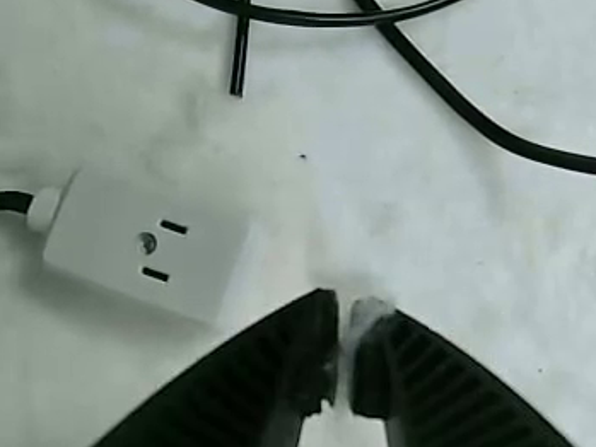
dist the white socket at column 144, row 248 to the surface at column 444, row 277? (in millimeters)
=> Just about 76 millimeters.
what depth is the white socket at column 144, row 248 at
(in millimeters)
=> Close to 190 millimeters.
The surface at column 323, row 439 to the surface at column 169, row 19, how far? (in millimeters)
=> About 120 millimeters.
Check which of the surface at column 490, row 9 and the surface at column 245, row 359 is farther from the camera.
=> The surface at column 490, row 9 is deeper.
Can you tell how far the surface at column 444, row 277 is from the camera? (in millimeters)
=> Its depth is about 201 millimeters.
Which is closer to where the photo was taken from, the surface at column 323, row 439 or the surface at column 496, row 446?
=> That would be the surface at column 496, row 446.
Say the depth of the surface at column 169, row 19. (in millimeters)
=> Looks like 218 millimeters.
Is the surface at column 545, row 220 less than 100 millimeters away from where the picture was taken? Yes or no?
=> no
